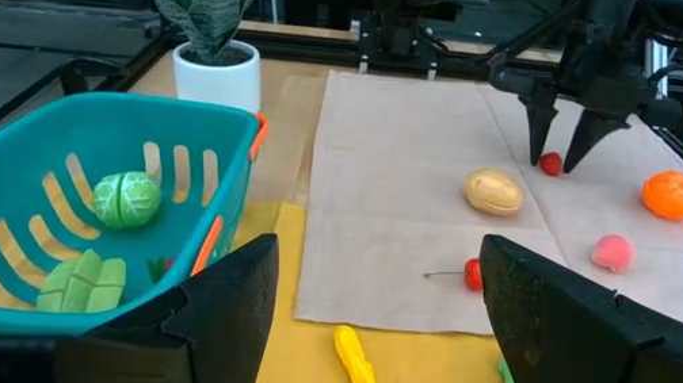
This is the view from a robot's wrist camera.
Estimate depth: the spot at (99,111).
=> 14in
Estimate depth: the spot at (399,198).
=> 17in
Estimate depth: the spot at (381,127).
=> 21in
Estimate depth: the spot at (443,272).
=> 14in
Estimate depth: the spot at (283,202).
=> 16in
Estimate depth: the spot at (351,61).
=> 27in
